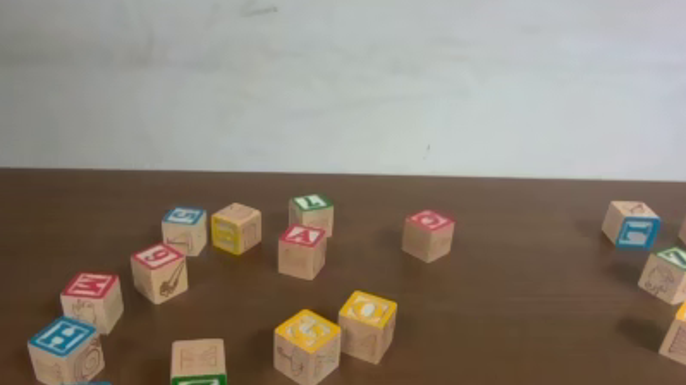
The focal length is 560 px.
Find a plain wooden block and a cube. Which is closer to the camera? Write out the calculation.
Plain wooden block: pixel (160, 281), depth ≈ 39.7 cm
Cube: pixel (367, 313), depth ≈ 35.0 cm
Compare the depths: 35.0 < 39.7
Answer: cube
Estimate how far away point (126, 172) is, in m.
0.61
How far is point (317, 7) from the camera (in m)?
0.54
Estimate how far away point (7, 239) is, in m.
0.48
